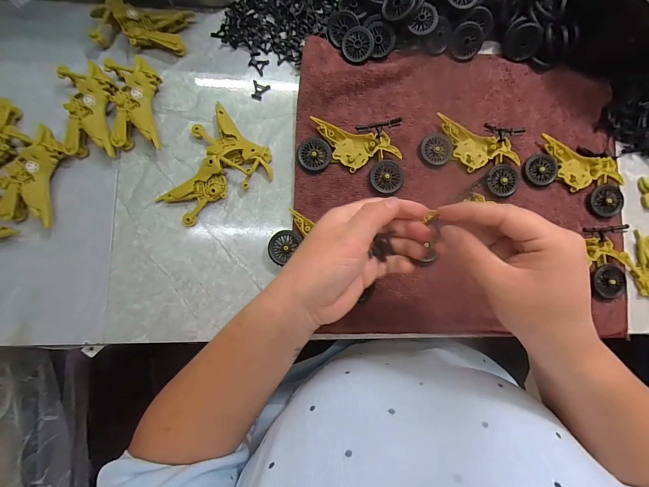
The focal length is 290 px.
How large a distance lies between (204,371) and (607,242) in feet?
1.46

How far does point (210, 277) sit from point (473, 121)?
1.166 feet

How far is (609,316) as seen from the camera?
33.2 cm

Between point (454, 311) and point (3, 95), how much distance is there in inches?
20.99

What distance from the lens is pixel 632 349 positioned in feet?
3.07

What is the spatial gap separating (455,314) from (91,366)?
541mm

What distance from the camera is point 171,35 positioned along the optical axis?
0.32m

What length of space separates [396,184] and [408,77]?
0.14m

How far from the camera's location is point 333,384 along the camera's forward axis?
0.819 ft

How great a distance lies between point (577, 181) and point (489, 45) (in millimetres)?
202

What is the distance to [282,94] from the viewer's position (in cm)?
33.8

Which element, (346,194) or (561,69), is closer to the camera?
(346,194)

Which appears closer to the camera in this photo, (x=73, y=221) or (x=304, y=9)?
(x=73, y=221)

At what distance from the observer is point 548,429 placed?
206 millimetres

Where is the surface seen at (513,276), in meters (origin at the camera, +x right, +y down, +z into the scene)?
(0.125, 0.022, 0.189)

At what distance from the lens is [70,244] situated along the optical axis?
30.4 cm

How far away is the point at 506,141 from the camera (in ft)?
1.09

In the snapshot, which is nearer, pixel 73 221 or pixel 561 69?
pixel 73 221

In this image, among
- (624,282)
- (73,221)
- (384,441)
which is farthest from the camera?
(624,282)

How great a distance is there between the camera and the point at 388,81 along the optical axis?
0.34 m

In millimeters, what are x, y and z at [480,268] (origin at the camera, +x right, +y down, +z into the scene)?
(108, 18, 200)

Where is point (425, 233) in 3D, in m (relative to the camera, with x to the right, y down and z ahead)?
(0.083, -0.008, 0.236)

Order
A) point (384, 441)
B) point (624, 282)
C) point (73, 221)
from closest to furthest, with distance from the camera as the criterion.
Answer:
point (384, 441), point (73, 221), point (624, 282)
